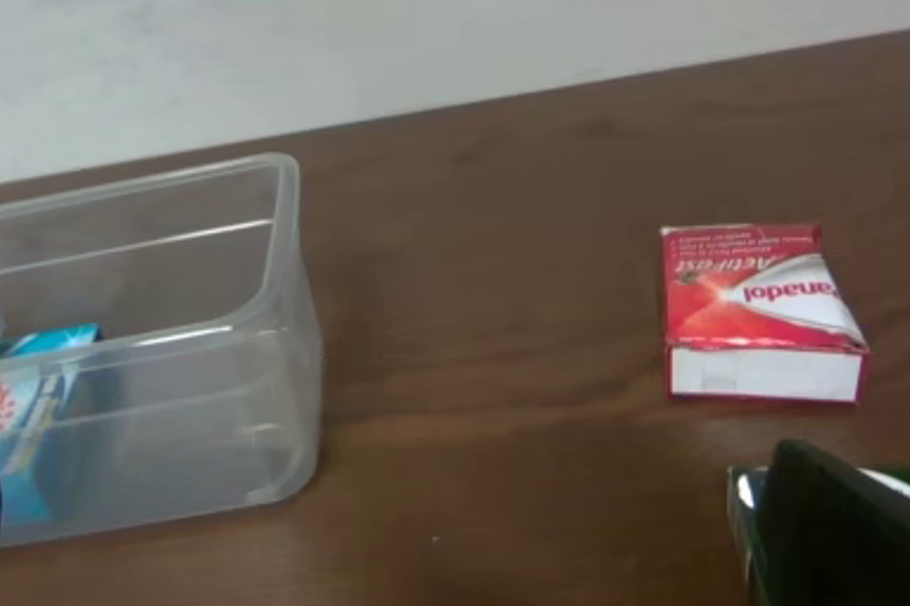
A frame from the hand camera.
### Q: how far are the fingertips from the container near 155,255?
A) 15cm
B) 58cm
C) 113cm
D) 30cm
D

### Tell me the along-axis distance from the gripper's tips to the red-and-white box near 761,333.
A) 39cm
B) 18cm
B

### For alignment with the red-and-white box, is a left correction of the hand required?
A) No
B) Yes
A

